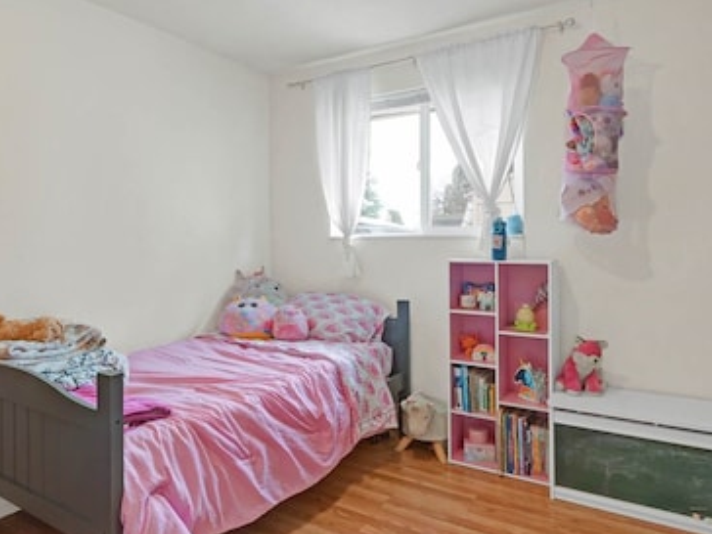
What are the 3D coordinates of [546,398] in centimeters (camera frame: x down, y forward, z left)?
(67, 273, -95)

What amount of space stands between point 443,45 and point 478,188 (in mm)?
908

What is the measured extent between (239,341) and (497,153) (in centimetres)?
184

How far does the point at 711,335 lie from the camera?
261 cm

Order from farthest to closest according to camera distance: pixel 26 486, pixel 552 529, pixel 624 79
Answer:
pixel 624 79, pixel 552 529, pixel 26 486

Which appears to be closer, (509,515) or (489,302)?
(509,515)

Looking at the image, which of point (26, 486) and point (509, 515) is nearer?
point (26, 486)

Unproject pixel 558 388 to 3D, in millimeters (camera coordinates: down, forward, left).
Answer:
(613, 2715, -1003)

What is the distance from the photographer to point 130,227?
9.20 feet

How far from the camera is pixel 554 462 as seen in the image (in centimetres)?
258

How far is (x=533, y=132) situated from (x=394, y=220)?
0.98 m

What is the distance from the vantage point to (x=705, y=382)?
8.60 feet

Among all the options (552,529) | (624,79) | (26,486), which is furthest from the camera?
(624,79)

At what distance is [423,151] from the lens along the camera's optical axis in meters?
3.35

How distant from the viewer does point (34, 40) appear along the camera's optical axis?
2342 millimetres

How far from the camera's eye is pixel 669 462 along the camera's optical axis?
7.71 ft

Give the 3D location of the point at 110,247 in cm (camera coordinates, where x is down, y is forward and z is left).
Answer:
(-10, 270, 133)

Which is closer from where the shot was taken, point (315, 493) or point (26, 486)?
point (26, 486)

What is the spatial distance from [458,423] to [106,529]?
6.85ft

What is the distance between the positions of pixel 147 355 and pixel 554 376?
7.07ft

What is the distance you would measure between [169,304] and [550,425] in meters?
2.18

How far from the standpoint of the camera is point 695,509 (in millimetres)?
2314

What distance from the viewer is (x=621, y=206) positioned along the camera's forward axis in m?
2.77
